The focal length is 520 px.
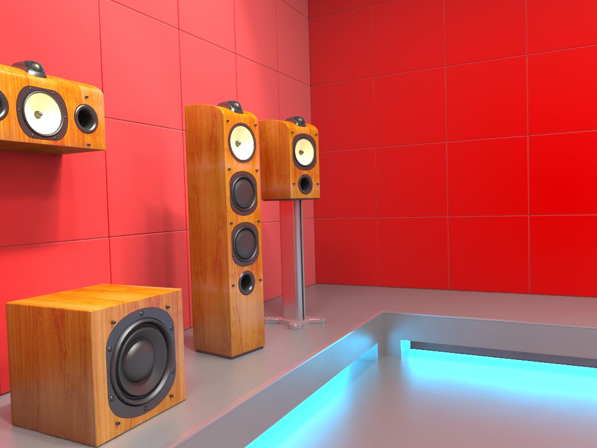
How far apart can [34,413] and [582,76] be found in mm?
3255

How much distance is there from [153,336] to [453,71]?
108 inches

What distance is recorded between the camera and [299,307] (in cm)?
263

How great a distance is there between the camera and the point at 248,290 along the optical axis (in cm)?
215

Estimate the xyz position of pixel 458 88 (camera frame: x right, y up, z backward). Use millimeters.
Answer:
(1057, 895, -3414)

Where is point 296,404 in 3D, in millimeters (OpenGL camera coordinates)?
(-8, -684, -1960)

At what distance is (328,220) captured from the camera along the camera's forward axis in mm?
3889

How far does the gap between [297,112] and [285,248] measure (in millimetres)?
1386

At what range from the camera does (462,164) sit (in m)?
3.42

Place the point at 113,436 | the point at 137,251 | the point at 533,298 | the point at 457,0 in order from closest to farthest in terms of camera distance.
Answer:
the point at 113,436 → the point at 137,251 → the point at 533,298 → the point at 457,0

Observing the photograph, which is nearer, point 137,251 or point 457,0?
point 137,251

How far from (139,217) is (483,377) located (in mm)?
1799

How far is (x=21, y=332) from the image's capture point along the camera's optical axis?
1462mm

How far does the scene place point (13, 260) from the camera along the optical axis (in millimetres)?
1790

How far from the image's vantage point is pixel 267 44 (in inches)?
131

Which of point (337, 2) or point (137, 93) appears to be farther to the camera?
point (337, 2)

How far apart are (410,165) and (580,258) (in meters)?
1.21

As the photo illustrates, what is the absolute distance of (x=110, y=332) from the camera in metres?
1.39

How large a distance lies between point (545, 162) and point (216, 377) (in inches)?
96.1

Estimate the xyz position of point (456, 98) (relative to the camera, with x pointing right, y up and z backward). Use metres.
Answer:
(1.04, 0.83, -3.42)

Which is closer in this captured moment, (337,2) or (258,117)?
(258,117)

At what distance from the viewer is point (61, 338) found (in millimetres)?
1386

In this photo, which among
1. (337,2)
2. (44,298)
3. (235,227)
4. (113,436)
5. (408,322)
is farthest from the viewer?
(337,2)
